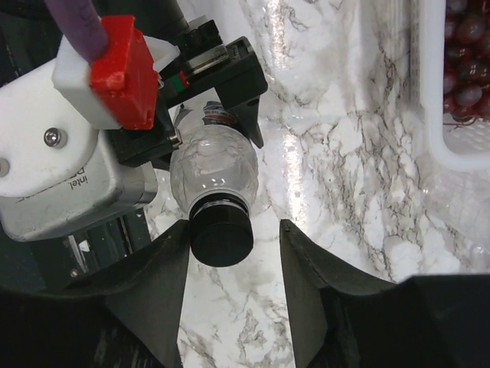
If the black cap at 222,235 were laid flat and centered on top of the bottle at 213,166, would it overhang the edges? No
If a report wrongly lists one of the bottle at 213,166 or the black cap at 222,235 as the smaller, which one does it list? The bottle
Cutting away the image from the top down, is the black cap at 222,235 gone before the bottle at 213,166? No
